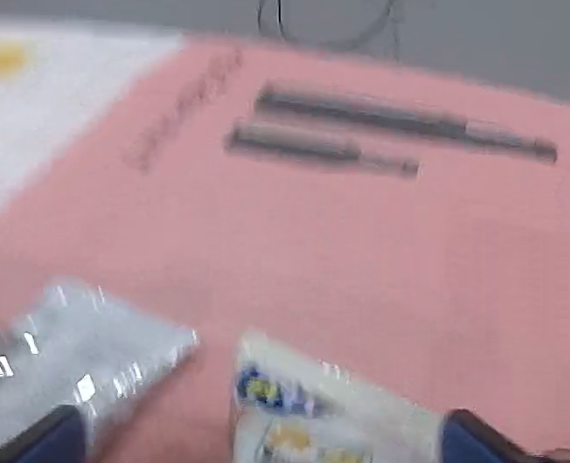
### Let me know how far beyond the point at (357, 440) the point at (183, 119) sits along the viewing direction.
Around 199 millimeters, I think.

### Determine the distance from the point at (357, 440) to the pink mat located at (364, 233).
About 133 millimeters, straight-line.

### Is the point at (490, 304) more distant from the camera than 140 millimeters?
yes

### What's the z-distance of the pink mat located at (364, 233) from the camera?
It's roughly 261 millimeters from the lens.

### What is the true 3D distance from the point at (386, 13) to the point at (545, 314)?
Estimated: 1218 millimeters.

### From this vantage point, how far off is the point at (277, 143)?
Looks like 319 millimeters.

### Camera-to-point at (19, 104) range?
Looks like 354 millimeters.

